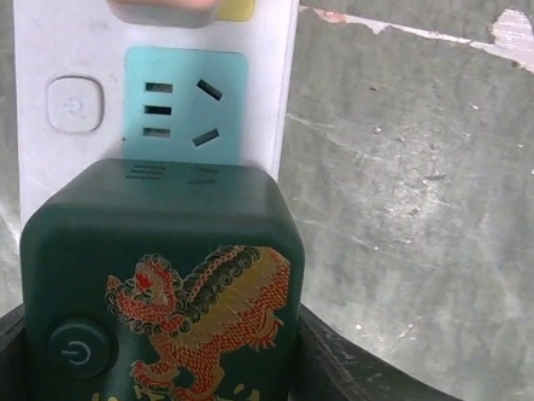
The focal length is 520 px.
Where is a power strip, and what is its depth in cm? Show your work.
Location: (115, 91)
Edge pixels: (17, 85), (287, 85)
Apparent size = 287 - 17 = 270 px
Real size ≈ 7.7 cm
Distance from the camera = focal length × real size / apparent size = 520 × 7.7 / 270 = 14.8 cm
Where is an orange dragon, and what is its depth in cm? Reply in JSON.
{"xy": [204, 314], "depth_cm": 10.0}
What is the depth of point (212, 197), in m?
0.111
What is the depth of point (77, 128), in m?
0.151
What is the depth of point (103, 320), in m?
0.101
